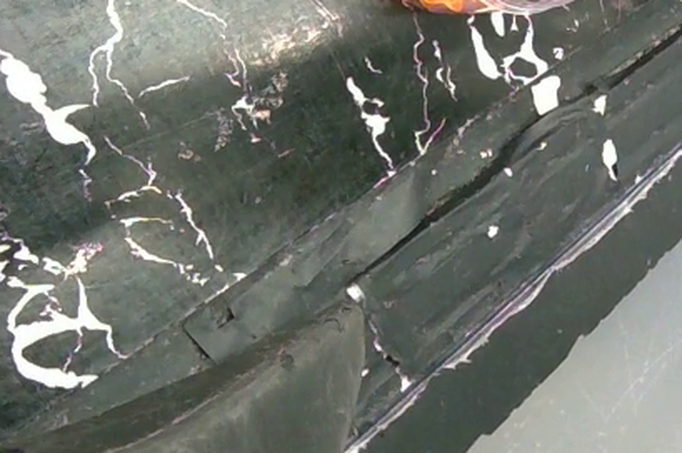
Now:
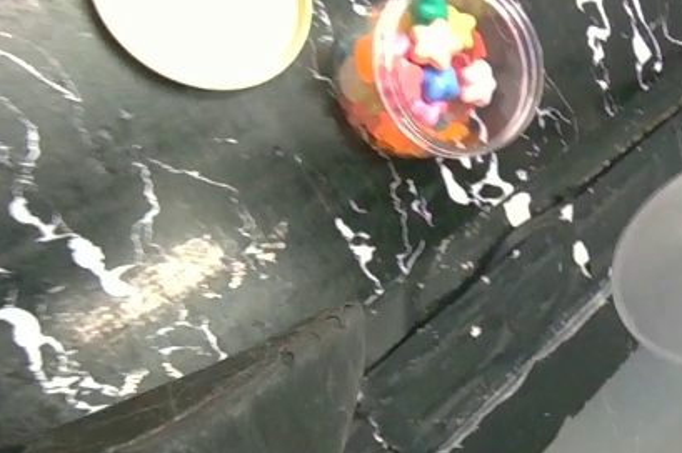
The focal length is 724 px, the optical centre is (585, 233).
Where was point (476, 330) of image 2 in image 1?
[492, 230]
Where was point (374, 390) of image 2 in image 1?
[376, 291]
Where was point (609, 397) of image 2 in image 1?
[623, 316]
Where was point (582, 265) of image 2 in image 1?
[610, 167]
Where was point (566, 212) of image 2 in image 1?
[599, 103]
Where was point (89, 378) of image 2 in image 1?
[24, 249]
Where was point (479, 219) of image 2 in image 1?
[505, 99]
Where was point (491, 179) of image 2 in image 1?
[524, 52]
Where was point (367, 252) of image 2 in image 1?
[380, 123]
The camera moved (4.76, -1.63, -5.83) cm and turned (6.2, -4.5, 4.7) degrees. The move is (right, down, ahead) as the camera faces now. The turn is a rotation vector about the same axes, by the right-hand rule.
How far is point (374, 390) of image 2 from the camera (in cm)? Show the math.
Same point in image 1: (376, 291)
Lens distortion: small
With the camera's turn undone = (376, 291) rotated by (-6.2, 4.5, -4.7) degrees = (442, 384)
Parallax in x = 442 - 374 = 68 px
Pixels from centre = 442 - 585 = -143 px
Depth = (focal length * move right - pixels from centre * move ahead) / parallax = (724 * 4.76 - (-143) * (-5.83)) / 68 = (3446.24 - 833.69) / 68 = 2612.55 / 68 = 38.4 cm
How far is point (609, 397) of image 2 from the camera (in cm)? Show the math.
Same point in image 1: (623, 316)
Lens distortion: small
With the camera's turn undone = (623, 316) rotated by (-6.2, 4.5, -4.7) degrees = (692, 392)
Parallax in x = 692 - 609 = 83 px
Pixels from centre = 692 - 585 = 107 px
Depth = (focal length * move right - pixels from centre * move ahead) / parallax = (724 * 4.76 - 107 * (-5.83)) / 83 = (3446.24 - (-623.81)) / 83 = 4070.05 / 83 = 49.0 cm
